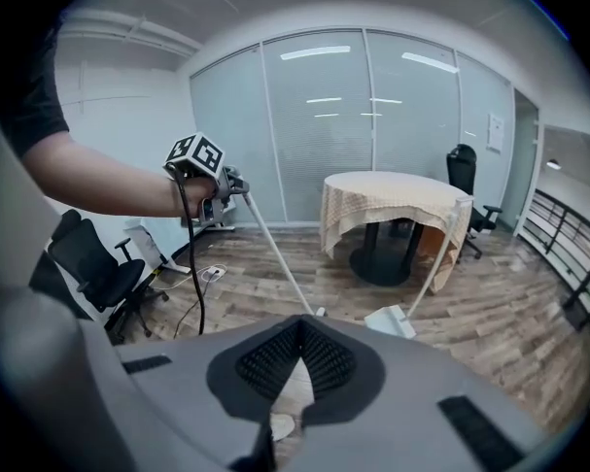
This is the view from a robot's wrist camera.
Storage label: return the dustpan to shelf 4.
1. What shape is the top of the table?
Round
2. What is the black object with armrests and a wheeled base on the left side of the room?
Chair
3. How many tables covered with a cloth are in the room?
There is one table covered with a cloth.
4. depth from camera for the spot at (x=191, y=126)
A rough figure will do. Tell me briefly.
From the viewpoint of this photo, the spot at (x=191, y=126) is 1.52 m away.
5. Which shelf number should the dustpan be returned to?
Shelf 4
